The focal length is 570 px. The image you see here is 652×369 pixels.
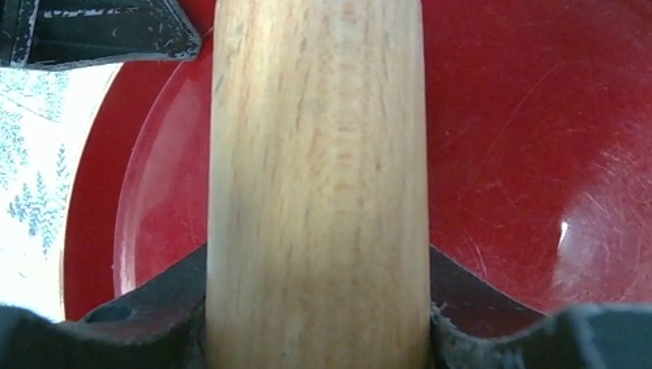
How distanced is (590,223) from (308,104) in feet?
0.538

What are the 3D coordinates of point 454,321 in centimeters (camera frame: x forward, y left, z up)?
(7.3, -1.6, -1.7)

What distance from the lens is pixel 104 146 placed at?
26.0 cm

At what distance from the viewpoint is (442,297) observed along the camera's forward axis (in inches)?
3.51

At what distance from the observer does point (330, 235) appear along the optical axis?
79 mm

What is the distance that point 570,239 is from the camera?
0.691 ft

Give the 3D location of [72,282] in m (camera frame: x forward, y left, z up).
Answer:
(0.261, 0.117, -0.045)

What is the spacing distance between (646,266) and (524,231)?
42mm

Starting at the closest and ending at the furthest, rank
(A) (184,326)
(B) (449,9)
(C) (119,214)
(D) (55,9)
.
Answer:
1. (A) (184,326)
2. (D) (55,9)
3. (B) (449,9)
4. (C) (119,214)

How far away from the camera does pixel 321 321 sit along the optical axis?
0.254 feet

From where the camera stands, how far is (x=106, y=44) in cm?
22.2

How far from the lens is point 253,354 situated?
0.257 feet

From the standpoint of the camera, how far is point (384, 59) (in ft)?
0.276

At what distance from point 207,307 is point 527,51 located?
0.174m

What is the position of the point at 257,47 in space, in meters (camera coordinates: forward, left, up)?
(0.082, 0.010, 0.020)

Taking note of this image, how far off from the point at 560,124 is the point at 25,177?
0.265 m

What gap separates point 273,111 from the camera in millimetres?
80

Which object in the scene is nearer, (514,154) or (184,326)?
(184,326)

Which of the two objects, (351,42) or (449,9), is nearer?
(351,42)

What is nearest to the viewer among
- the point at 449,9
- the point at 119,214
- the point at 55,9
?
the point at 55,9

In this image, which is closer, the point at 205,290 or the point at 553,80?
the point at 205,290

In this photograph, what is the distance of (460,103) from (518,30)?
3.5 centimetres
